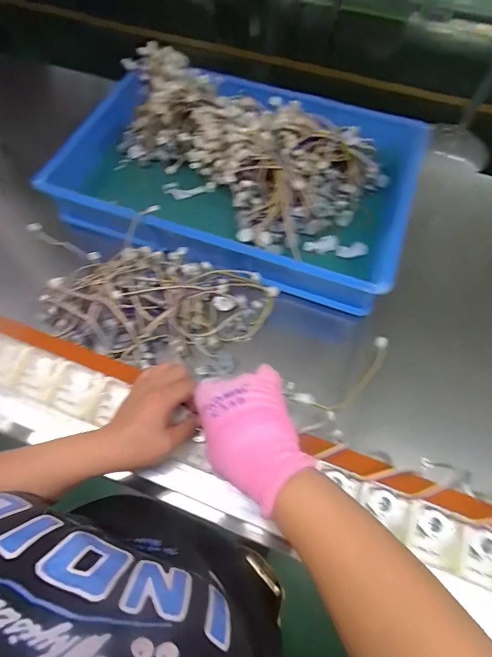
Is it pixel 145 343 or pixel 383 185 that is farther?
pixel 383 185

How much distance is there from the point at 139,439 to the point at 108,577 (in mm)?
123

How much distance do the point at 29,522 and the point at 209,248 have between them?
44.9 centimetres

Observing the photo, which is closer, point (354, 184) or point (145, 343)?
point (145, 343)

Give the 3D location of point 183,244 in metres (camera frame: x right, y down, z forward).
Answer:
(-0.107, -0.143, 0.629)

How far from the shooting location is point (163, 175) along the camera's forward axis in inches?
30.12

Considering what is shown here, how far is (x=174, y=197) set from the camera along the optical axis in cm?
74.0

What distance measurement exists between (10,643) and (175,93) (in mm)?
744

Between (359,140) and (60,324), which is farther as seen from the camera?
(359,140)

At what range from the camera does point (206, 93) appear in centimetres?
65.5

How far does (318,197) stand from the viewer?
663mm

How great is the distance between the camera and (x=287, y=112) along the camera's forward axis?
64.4cm

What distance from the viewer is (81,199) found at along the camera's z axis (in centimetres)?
60.6

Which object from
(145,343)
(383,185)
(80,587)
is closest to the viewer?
(80,587)

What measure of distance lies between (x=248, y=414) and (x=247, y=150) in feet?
1.585

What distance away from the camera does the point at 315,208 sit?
644 millimetres

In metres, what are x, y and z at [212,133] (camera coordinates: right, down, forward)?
(-0.059, -0.348, 0.656)

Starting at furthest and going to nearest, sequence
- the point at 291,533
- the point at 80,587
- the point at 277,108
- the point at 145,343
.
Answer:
1. the point at 277,108
2. the point at 145,343
3. the point at 291,533
4. the point at 80,587

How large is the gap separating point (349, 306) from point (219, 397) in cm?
36.6

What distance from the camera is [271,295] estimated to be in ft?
2.035

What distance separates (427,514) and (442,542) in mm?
27

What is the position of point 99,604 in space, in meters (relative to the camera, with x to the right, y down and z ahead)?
(-0.084, 0.159, 0.212)

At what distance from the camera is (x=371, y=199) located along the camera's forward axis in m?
0.707
